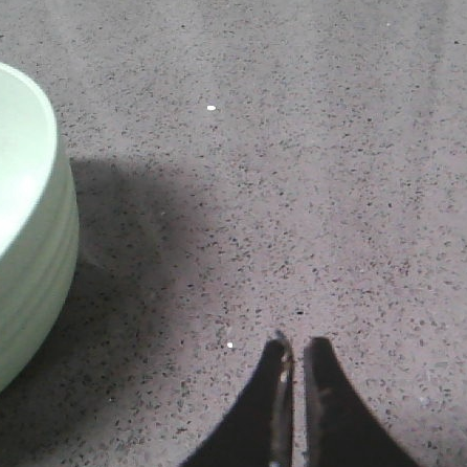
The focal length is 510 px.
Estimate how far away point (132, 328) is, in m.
0.25
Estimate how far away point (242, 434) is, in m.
0.08
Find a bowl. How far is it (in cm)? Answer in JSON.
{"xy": [16, 226], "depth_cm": 16.8}
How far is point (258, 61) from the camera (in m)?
0.40
